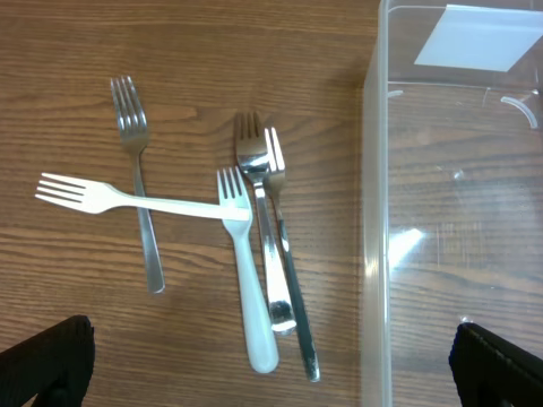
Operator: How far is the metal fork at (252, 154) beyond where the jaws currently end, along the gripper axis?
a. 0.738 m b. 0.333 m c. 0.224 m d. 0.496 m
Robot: c
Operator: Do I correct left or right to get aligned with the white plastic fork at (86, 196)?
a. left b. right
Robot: a
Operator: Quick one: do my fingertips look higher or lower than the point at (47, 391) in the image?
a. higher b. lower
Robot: a
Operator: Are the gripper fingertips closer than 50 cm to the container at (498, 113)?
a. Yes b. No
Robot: a
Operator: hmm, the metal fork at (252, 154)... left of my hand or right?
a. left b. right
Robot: a
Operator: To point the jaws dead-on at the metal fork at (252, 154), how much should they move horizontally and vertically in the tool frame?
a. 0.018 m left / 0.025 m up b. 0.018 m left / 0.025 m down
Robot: b
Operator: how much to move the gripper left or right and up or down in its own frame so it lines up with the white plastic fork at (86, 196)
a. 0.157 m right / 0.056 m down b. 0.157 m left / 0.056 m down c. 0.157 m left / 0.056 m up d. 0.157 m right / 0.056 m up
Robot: b
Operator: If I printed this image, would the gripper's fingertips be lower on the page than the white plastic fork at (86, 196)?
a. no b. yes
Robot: b
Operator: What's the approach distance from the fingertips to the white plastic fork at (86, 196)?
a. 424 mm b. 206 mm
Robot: b
